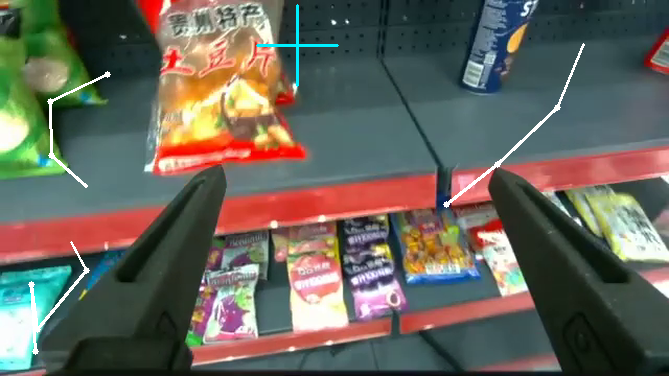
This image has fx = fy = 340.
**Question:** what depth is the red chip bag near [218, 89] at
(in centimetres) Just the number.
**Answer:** 38.2

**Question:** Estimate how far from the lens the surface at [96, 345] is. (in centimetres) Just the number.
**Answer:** 6.4

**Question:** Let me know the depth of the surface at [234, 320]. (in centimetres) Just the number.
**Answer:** 66.1

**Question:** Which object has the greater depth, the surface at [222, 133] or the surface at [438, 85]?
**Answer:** surface at [438, 85]

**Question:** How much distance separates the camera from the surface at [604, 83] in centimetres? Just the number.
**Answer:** 54.2

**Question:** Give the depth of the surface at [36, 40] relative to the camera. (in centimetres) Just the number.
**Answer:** 43.6

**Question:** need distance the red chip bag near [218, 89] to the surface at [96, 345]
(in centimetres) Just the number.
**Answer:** 36.0

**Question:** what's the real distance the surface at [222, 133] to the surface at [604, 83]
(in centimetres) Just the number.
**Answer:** 57.6

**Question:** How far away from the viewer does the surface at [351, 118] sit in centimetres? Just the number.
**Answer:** 46.9

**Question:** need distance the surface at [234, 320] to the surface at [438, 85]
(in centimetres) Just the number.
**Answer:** 55.5

